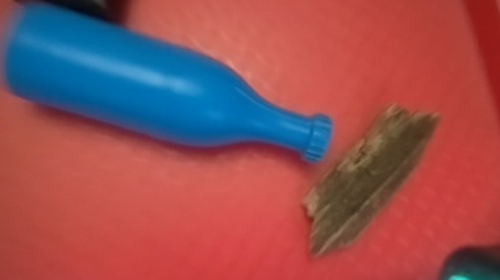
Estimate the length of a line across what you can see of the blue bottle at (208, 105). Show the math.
Physical span ≈ 13.1 cm
Edges: (6, 42), (328, 143)
Apparent span = √((328 − 6)² + (143 − 42)²) = 337 px
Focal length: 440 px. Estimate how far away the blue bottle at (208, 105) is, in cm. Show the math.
Depth = focal length × physical span ÷ apparent span = 440 × 13.1 ÷ 337 = 17.1 cm
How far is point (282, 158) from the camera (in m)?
0.200
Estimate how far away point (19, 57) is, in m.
0.158
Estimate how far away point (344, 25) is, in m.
0.211
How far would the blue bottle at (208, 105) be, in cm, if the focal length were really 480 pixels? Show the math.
Depth = focal length × physical span ÷ apparent span = 480 × 13.1 ÷ 337 = 18.7 cm
